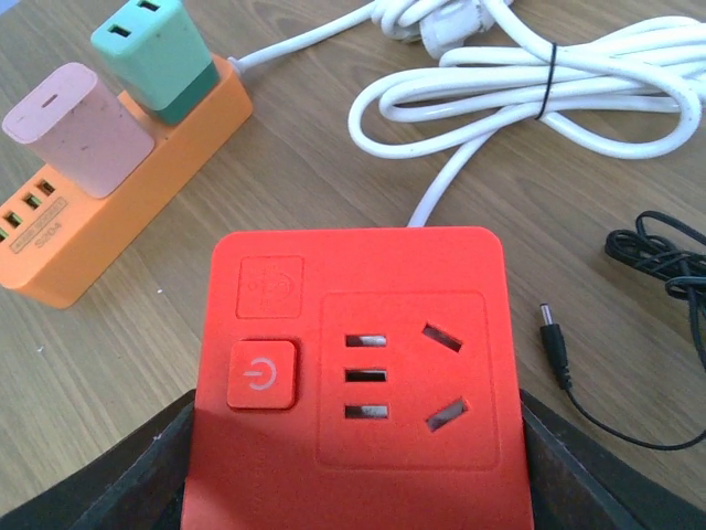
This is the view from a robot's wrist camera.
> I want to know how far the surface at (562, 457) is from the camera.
6.9 cm
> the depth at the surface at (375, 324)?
8.1 cm
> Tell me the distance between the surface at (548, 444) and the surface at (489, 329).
2.1 cm
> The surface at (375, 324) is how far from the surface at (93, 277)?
20.3 cm
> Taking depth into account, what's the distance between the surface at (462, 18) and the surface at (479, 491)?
23.0 cm
